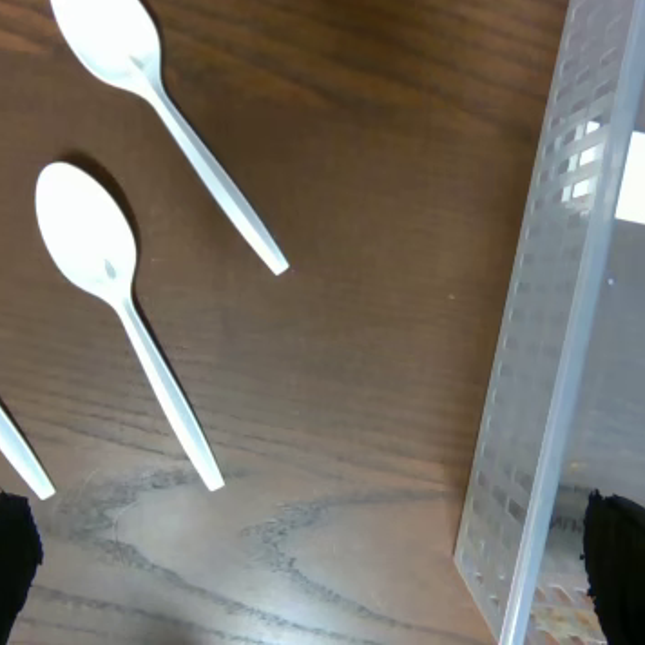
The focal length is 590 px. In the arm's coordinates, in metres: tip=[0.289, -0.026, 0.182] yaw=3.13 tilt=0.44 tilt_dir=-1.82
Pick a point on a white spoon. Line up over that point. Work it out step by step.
White spoon: pixel (107, 28)
Spot straight below the gripper: (257, 378)
Error right in the image ≈ -0.069 m
Error up in the image ≈ 0.160 m
Image right, in the arm's axes = (cos(yaw), sin(yaw)) = (cos(3.13), sin(3.13)) = (-1.000, 0.012)
Image up, in the arm's axes = (-sin(yaw), cos(yaw)) = (-0.012, -1.000)
Move = error right × image right + error up × image up = -0.069 × (-1.000, 0.012) + 0.160 × (-0.012, -1.000) = (0.067, -0.161) m
Goal = tip + move = (0.289, -0.026) + (0.067, -0.161) = (0.356, -0.187) m
Length of the move = √(0.067² + (-0.161)²) = 0.174 m
Lined up to begin with (within 0.02 m)? 0.174 ≥ 0.02, so no
